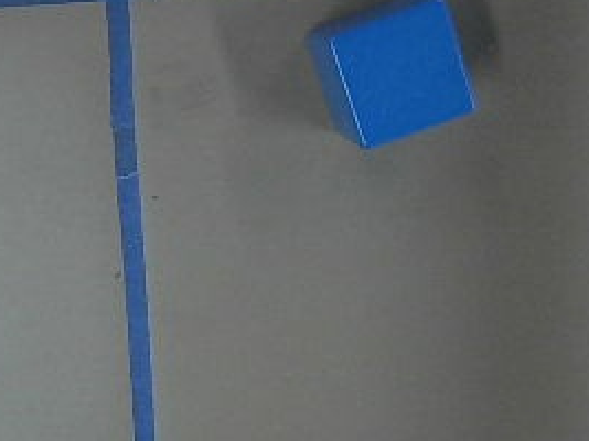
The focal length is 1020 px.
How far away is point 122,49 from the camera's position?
1.464ft

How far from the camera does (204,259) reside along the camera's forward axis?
0.47 metres

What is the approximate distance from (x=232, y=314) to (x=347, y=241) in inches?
2.49

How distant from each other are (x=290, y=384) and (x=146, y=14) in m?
0.19

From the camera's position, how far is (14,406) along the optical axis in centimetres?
47.5

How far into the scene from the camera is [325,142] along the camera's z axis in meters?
0.47

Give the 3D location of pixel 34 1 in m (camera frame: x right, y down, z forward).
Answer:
(-0.113, -0.096, 0.435)

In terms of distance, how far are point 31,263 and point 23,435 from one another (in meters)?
0.09

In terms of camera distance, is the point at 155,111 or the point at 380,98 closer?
the point at 380,98

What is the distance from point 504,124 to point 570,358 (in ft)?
0.40

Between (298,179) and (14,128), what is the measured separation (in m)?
0.13

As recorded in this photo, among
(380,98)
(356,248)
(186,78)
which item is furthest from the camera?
(356,248)

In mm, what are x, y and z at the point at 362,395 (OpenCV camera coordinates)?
(32, 84, 504)

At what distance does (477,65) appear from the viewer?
1.560 ft

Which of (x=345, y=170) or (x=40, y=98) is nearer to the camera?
(x=40, y=98)

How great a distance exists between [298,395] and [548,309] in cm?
12.5

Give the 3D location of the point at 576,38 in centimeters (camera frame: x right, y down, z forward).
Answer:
(12.6, -8.2, 48.1)

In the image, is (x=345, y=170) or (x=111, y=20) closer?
(x=111, y=20)

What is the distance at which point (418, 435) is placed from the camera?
0.51 m

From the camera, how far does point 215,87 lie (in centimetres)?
45.7

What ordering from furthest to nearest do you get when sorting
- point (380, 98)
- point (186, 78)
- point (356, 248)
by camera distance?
point (356, 248), point (186, 78), point (380, 98)

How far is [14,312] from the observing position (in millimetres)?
464

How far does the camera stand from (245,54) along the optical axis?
45.6 centimetres
